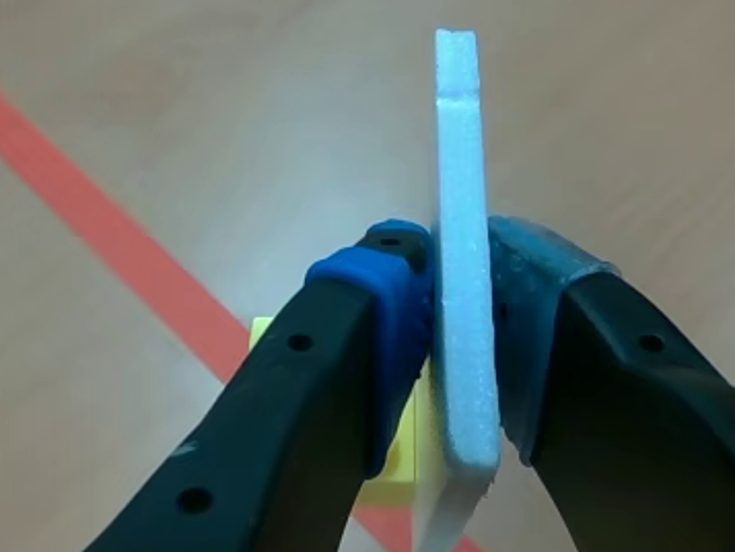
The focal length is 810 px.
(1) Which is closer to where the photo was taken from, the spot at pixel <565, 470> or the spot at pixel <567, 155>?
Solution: spot at pixel <565, 470>
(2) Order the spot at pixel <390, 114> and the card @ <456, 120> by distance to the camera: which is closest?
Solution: card @ <456, 120>
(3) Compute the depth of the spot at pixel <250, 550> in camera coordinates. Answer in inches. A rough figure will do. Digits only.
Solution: 3
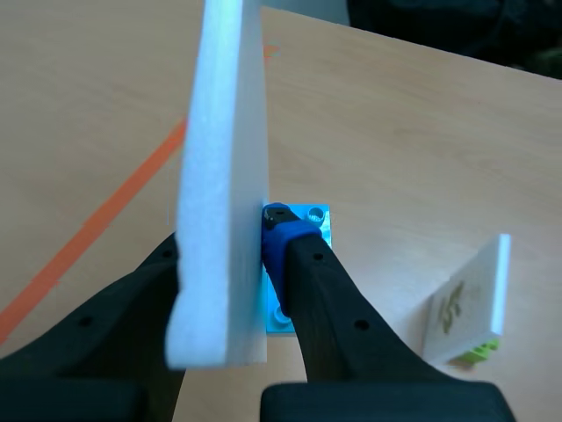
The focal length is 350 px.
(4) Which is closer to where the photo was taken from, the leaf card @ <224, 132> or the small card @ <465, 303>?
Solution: leaf card
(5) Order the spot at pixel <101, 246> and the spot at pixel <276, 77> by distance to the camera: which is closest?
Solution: spot at pixel <101, 246>
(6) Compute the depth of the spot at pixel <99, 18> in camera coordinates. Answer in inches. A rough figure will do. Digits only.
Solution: 21
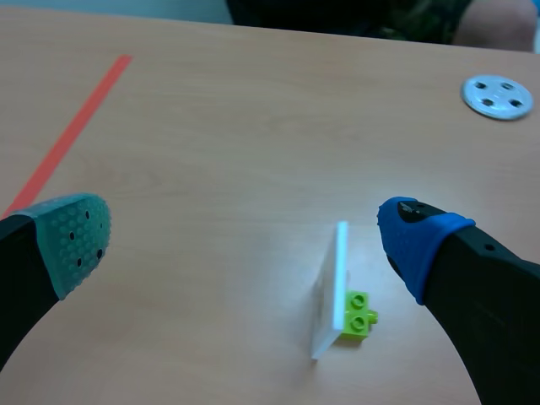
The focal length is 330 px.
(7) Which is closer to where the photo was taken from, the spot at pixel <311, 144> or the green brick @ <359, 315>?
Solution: green brick @ <359, 315>
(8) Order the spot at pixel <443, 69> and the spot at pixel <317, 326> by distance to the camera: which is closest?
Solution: spot at pixel <317, 326>
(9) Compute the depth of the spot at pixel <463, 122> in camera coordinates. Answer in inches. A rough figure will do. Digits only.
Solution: 15
